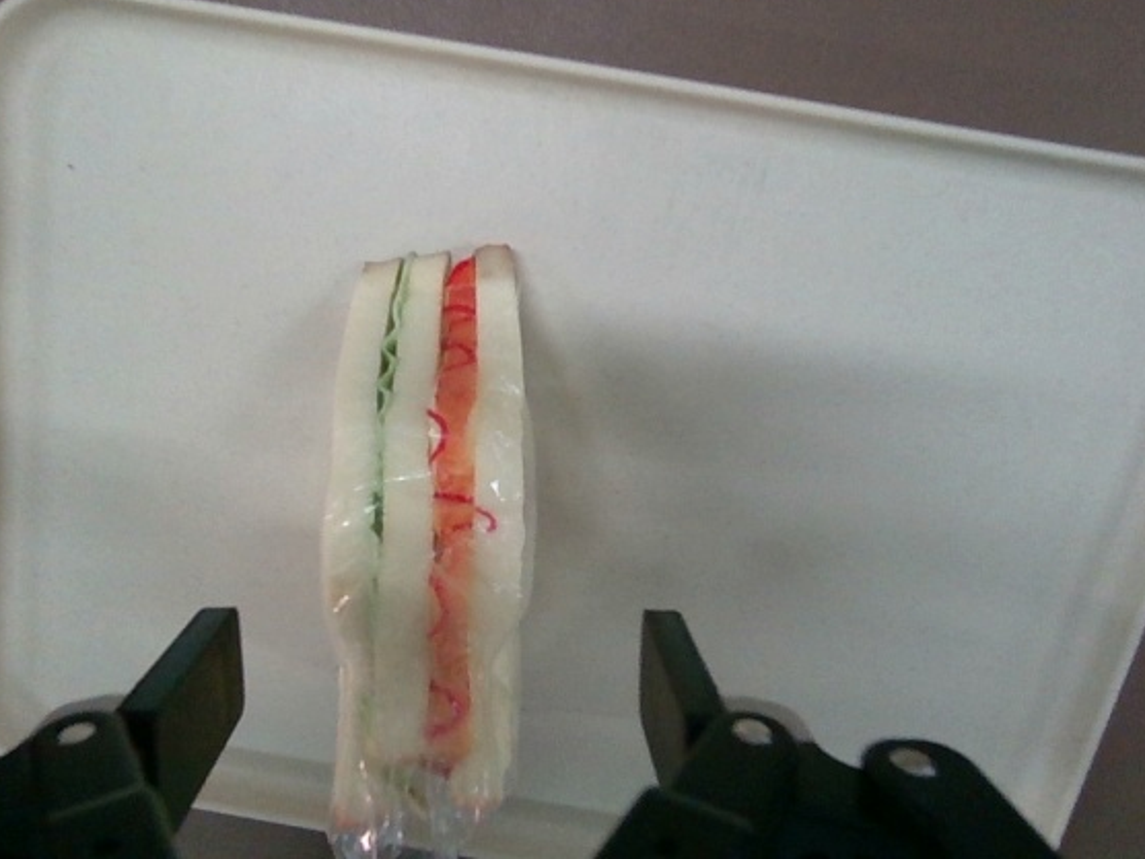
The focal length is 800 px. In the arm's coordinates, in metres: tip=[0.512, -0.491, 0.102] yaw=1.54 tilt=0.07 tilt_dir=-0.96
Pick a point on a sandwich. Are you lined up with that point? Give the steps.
Sandwich: pixel (429, 530)
Going straight down, the gripper lands at: (458, 579)
Error right in the image ≈ -0.007 m
Error up in the image ≈ 0.012 m
Image right, in the arm's axes = (cos(yaw), sin(yaw)) = (cos(1.54), sin(1.54)) = (0.031, 1.000)
Image up, in the arm's axes = (-sin(yaw), cos(yaw)) = (-1.000, 0.031)
Move = error right * image right + error up * image up = -0.007 * (0.031, 1.000) + 0.012 * (-1.000, 0.031) = (-0.012, -0.007) m
New position = tip + move = (0.512, -0.491) + (-0.012, -0.007) = (0.500, -0.498) m
Distance to move = sqrt((-0.012)^2 + (-0.007)^2) = 0.014 m
Lined up (within 0.02 m)? 0.014 < 0.02, so yes
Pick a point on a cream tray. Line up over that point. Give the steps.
Cream tray: pixel (769, 386)
Going straight down, the gripper lands at: (458, 579)
Error right in the image ≈ 0.089 m
Error up in the image ≈ 0.030 m
Image right, in the arm's axes = (cos(yaw), sin(yaw)) = (cos(1.54), sin(1.54)) = (0.031, 1.000)
Image up, in the arm's axes = (-sin(yaw), cos(yaw)) = (-1.000, 0.031)
Move = error right * image right + error up * image up = 0.089 * (0.031, 1.000) + 0.030 * (-1.000, 0.031) = (-0.027, 0.090) m
New position = tip + move = (0.512, -0.491) + (-0.027, 0.090) = (0.485, -0.401) m
Distance to move = sqrt((-0.027)^2 + 0.090^2) = 0.094 m
Lined up to begin with (within 0.02 m)? 0.094 >= 0.02, so no
